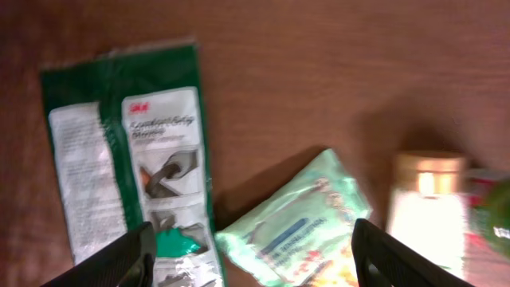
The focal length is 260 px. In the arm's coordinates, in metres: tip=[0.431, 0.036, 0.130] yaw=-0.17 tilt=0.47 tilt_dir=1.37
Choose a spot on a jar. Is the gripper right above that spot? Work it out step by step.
Jar: at (427, 215)
Where the gripper would land: (253, 183)
Gap right in the image ≈ 0.132 m
Gap up in the image ≈ -0.018 m
Image right, in the arm's axes = (cos(yaw), sin(yaw)) = (cos(-0.17), sin(-0.17)) = (0.986, -0.169)
Image up, in the arm's axes = (-sin(yaw), cos(yaw)) = (0.169, 0.986)
Move = gap right × image right + gap up × image up = 0.132 × (0.986, -0.169) + (-0.018) × (0.169, 0.986) = (0.127, -0.040) m
Target = tip + move = (0.431, 0.036) + (0.127, -0.040) = (0.558, -0.004) m
Distance to move = √(0.127² + (-0.040)²) = 0.133 m
Lined up (within 0.02 m)? 0.133 ≥ 0.02, so no
